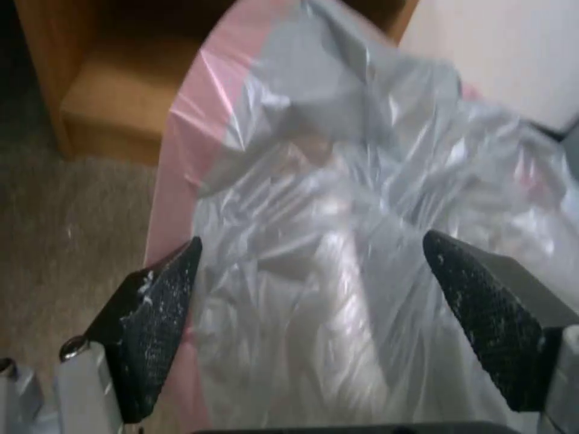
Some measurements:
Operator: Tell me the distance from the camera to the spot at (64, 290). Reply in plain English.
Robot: 36.0 cm from the camera.
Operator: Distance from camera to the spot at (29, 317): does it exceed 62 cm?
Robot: No.
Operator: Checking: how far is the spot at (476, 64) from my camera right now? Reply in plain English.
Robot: Looks like 57.8 cm.
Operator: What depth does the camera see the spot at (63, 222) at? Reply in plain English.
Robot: It's about 38.9 cm away.
